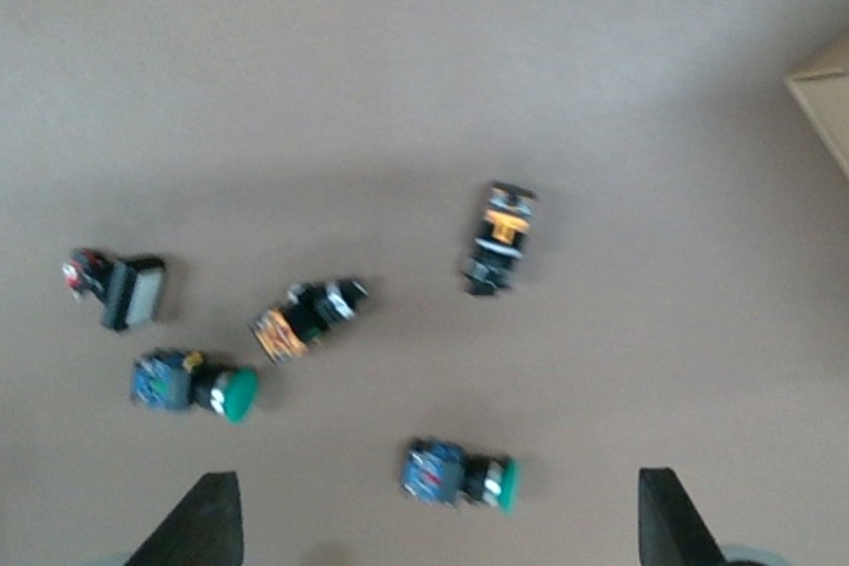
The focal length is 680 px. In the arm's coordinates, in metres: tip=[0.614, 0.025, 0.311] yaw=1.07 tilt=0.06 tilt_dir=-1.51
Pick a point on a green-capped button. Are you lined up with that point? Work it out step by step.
Green-capped button: at (458, 477)
Going straight down, the gripper lands at: (486, 262)
Error right in the image ≈ -0.020 m
Error up in the image ≈ -0.152 m
Image right, in the arm's axes = (cos(yaw), sin(yaw)) = (cos(1.07), sin(1.07)) = (0.480, 0.877)
Image up, in the arm's axes = (-sin(yaw), cos(yaw)) = (-0.877, 0.480)
Move = error right × image right + error up × image up = -0.020 × (0.480, 0.877) + (-0.152) × (-0.877, 0.480) = (0.124, -0.090) m
Goal = tip + move = (0.614, 0.025) + (0.124, -0.090) = (0.738, -0.065) m
Length of the move = √(0.124² + (-0.090)²) = 0.153 m
Lined up (within 0.02 m)? 0.153 ≥ 0.02, so no
